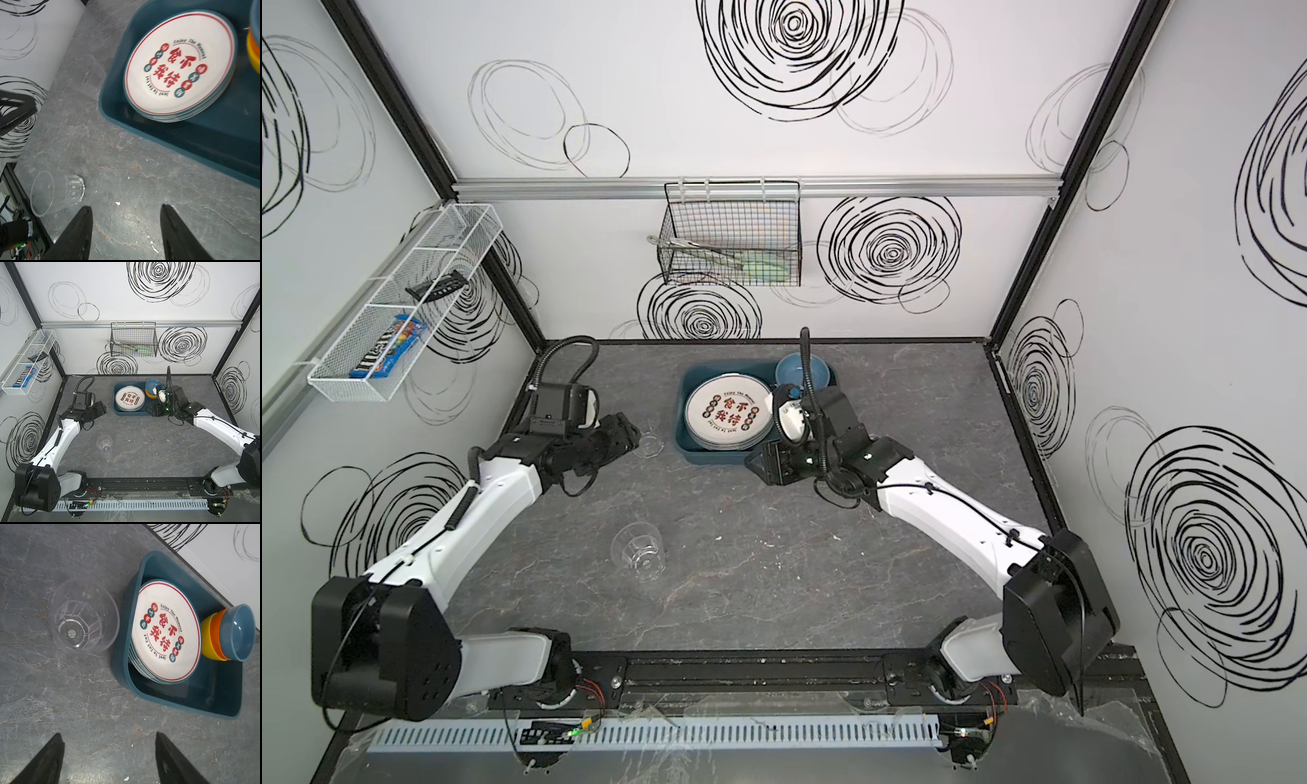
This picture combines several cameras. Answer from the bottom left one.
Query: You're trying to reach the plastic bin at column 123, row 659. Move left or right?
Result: Right
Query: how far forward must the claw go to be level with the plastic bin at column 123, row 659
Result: Roughly 4.8 inches
